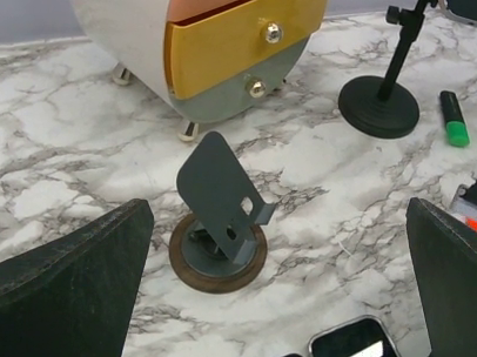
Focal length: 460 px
Tell me the sideways distance I'd have to cover to line up with the small stand at pixel <232, 244>. Roughly 2.0 inches to the left for the small stand at pixel <232, 244>.
How far is the brown disc at pixel <214, 285> laterally from where the fingertips are? 2.8 inches to the left, roughly.
how far is the hand from the phone at pixel <464, 1> at the finger tips Something like 14.5 inches.
